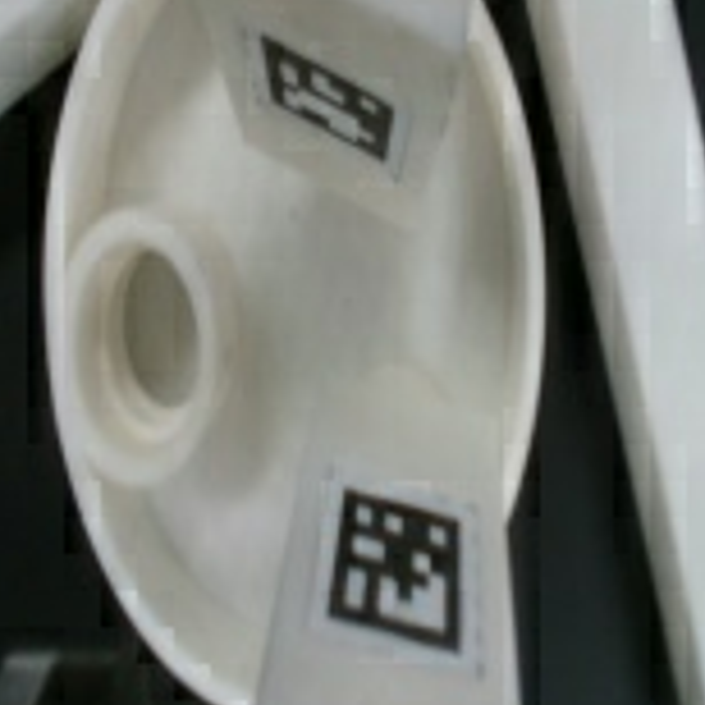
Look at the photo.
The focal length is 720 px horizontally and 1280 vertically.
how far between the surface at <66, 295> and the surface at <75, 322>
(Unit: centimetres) 0.4 centimetres
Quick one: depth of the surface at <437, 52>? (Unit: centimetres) 8.4 centimetres
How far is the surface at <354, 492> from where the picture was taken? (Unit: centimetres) 12.6 centimetres
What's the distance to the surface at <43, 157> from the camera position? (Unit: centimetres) 17.7 centimetres
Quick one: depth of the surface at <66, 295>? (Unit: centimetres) 15.4 centimetres
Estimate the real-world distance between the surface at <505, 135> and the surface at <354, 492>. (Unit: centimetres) 5.6 centimetres
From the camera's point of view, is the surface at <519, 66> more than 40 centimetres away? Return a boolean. false
